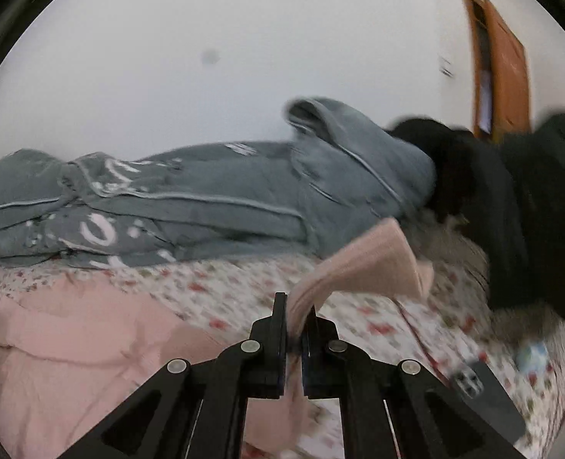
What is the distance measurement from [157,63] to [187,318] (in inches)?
30.96

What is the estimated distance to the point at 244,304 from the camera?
0.35m

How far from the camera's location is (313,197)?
18.16 inches

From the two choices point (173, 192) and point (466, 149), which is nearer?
point (466, 149)

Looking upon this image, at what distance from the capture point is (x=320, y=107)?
48.1 centimetres

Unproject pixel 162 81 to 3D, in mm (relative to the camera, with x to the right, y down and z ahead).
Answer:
(-400, -491, 595)

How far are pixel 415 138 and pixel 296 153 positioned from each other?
32.2 centimetres

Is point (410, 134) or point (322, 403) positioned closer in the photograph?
point (322, 403)

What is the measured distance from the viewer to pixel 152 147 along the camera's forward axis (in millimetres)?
670

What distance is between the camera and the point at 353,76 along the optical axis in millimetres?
712

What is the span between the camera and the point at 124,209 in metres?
0.42

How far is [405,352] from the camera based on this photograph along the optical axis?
24.2 centimetres

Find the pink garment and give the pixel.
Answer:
[78,343]

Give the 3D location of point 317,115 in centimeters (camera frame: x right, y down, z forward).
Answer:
(7.9, -26.6, 50.2)

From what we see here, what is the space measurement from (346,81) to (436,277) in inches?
28.07

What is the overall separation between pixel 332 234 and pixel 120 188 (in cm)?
49.2

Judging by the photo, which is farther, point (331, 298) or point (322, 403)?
point (331, 298)

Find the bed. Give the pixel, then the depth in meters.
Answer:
[220,285], 0.392 meters

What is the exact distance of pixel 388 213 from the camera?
0.44 meters
